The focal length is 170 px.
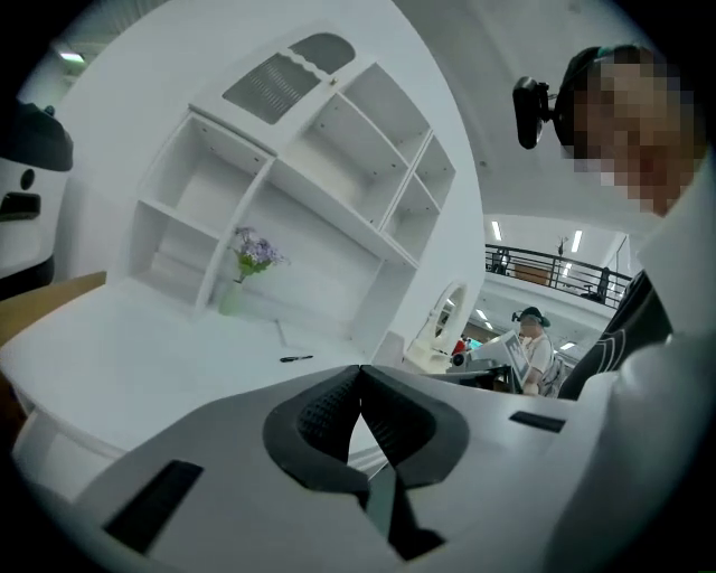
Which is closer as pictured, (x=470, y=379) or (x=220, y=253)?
(x=470, y=379)

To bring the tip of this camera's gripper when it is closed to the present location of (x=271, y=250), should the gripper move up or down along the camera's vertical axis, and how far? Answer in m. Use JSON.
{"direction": "up", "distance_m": 0.162}

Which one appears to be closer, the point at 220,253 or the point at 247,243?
the point at 220,253

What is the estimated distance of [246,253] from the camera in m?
0.465

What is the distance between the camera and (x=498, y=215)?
13.667 ft

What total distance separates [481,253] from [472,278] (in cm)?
37.5

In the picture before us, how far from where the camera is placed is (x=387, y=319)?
82.0cm

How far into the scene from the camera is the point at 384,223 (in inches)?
24.91

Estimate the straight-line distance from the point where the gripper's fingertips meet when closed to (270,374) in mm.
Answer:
416

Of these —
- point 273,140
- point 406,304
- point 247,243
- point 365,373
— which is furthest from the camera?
point 406,304

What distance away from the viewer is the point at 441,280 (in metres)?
1.454

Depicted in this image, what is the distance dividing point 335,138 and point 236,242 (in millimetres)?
622

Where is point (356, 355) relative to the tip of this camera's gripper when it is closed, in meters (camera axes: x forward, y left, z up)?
(0.693, 0.022, -0.299)

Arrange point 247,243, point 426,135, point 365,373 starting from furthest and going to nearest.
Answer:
1. point 426,135
2. point 247,243
3. point 365,373

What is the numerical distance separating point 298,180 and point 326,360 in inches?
25.65

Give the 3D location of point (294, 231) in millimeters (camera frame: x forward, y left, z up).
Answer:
(698, 282, 235)

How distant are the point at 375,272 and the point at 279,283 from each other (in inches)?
21.21

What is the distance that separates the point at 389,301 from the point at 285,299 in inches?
20.06

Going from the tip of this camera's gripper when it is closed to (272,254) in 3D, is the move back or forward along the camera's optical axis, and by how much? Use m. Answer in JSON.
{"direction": "forward", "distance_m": 0.381}

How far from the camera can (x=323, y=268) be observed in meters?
0.815

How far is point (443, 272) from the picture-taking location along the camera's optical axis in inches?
56.99

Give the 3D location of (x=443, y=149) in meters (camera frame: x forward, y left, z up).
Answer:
(0.719, -0.460, 0.738)

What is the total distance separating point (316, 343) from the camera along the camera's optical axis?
71.6 centimetres

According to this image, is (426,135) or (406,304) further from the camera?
(406,304)

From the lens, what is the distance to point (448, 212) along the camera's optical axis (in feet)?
4.189

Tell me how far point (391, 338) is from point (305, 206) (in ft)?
3.312

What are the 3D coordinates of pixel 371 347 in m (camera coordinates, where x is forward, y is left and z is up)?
(0.817, -0.065, -0.316)
